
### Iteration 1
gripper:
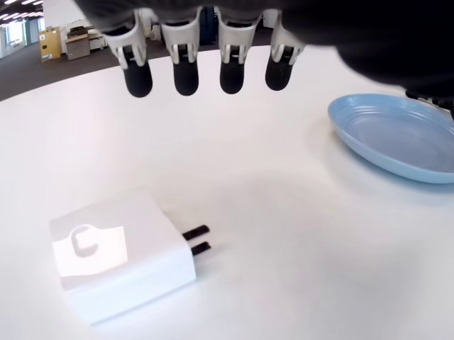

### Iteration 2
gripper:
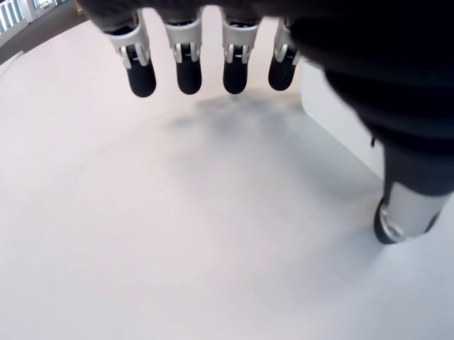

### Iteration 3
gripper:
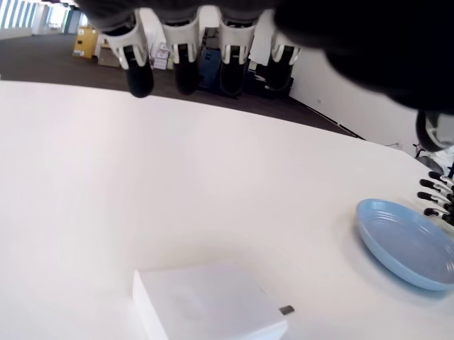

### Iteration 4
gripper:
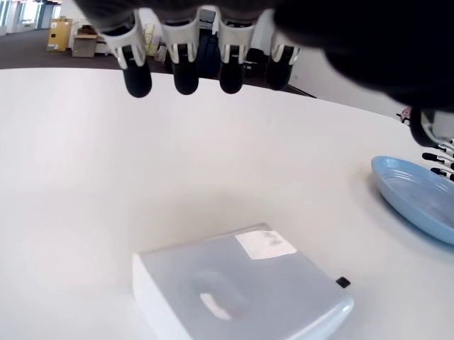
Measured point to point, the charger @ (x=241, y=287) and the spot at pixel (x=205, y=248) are 2 cm apart.
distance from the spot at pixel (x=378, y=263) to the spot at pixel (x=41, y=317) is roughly 19 cm
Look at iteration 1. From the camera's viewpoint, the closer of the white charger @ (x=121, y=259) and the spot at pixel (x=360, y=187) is the white charger @ (x=121, y=259).
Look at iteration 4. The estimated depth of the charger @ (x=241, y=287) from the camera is 9 cm.
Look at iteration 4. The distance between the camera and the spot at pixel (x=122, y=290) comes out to 11 cm.
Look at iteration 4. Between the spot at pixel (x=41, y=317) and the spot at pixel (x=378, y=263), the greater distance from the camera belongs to the spot at pixel (x=378, y=263).
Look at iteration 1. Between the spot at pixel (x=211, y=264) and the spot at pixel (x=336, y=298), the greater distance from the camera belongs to the spot at pixel (x=211, y=264).
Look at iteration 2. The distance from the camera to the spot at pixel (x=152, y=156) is 14 cm.
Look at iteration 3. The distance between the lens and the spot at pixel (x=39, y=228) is 17 cm.
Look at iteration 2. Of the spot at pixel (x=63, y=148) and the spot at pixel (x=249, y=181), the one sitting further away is the spot at pixel (x=63, y=148).
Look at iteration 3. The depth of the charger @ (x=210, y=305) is 13 cm.
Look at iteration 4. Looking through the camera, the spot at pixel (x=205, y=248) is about 11 cm away.
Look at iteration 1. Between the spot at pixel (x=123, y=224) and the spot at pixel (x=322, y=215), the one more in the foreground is the spot at pixel (x=123, y=224).
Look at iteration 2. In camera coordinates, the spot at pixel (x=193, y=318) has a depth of 8 cm.
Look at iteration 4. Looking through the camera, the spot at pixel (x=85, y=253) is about 12 cm away.
